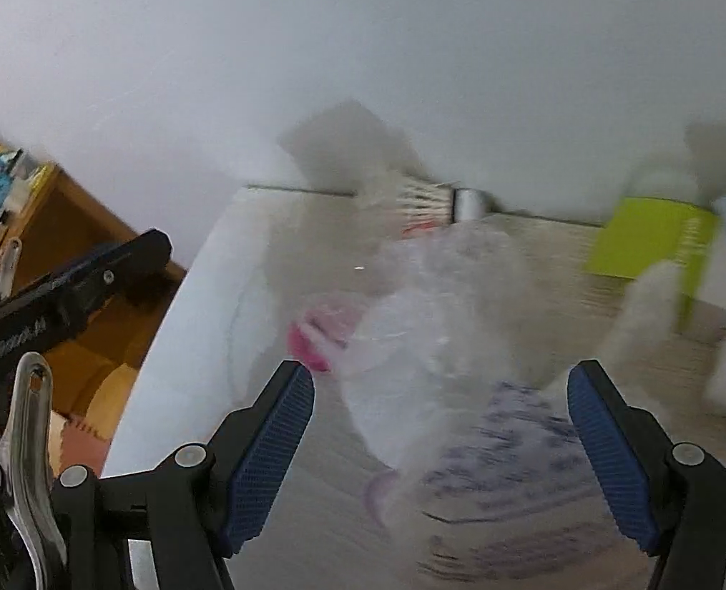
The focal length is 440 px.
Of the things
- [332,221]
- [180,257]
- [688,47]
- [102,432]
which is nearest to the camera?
[688,47]

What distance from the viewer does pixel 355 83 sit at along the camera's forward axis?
238 mm

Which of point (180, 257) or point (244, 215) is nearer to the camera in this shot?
point (244, 215)

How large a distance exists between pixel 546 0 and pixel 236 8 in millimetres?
181

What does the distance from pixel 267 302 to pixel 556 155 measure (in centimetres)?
22.5

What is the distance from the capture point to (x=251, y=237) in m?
0.37

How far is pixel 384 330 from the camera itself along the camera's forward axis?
0.24 m

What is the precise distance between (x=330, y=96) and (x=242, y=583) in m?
0.32

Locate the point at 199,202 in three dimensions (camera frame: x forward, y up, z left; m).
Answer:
(0.586, 0.124, 0.235)

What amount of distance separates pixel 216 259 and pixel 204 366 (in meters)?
0.10

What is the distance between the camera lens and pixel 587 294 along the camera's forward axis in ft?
0.72

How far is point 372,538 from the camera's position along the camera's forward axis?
0.21m

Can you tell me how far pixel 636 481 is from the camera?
6.7cm

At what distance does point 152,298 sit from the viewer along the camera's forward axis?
5.128 ft

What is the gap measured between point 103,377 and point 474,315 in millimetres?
2020

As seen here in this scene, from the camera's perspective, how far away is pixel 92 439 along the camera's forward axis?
162.3 cm

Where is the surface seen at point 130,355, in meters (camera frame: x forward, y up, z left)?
(1.511, -0.247, 0.898)

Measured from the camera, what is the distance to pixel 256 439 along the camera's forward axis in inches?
3.48

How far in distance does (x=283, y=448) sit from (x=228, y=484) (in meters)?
0.03

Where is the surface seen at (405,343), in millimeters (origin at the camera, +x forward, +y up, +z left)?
(221, -25, -21)

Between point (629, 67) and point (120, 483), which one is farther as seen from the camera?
point (629, 67)

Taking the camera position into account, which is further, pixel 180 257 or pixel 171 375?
pixel 180 257

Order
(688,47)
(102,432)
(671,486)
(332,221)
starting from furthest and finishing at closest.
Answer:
1. (102,432)
2. (332,221)
3. (688,47)
4. (671,486)
